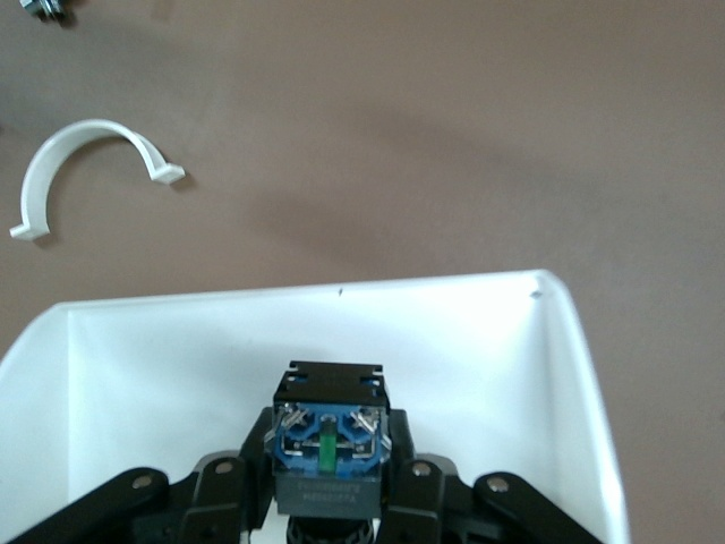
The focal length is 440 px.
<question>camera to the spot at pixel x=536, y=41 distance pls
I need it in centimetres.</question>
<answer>about 41.8 cm</answer>
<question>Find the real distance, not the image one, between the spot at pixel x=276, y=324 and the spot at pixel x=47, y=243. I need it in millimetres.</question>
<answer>about 418 mm</answer>
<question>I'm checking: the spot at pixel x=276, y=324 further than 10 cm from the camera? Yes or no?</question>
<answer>yes</answer>
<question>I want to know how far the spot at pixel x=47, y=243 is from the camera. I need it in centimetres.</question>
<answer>about 49.1 cm</answer>
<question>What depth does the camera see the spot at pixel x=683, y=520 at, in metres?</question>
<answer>about 0.374 m</answer>
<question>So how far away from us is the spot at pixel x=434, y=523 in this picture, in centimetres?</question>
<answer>about 9.2 cm</answer>
